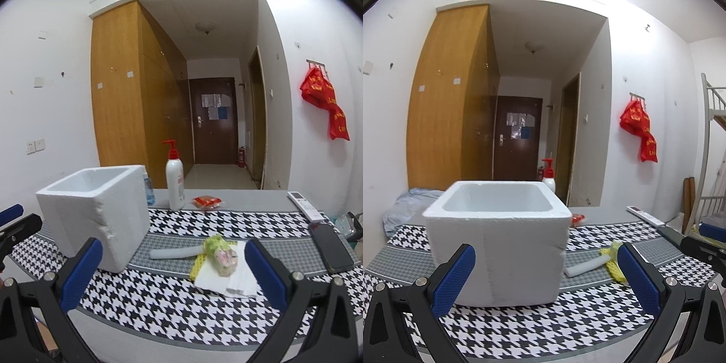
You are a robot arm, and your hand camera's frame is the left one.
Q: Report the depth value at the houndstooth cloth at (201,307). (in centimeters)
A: About 20.3 cm from the camera.
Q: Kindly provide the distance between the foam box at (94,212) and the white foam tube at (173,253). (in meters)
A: ~0.170 m
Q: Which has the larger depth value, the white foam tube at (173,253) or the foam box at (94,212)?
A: Probably the white foam tube.
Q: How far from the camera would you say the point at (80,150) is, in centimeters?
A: It's about 141.9 cm away.
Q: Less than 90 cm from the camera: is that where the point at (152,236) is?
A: yes
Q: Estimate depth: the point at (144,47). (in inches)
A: It's about 52.6 in away.
